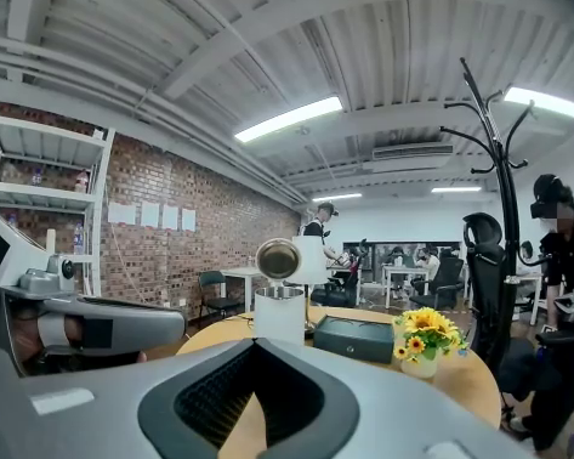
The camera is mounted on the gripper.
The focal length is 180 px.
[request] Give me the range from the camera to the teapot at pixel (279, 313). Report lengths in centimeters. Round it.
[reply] 40 centimeters
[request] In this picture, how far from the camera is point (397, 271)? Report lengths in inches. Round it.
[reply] 122 inches
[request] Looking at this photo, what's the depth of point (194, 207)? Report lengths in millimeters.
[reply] 2418 millimeters
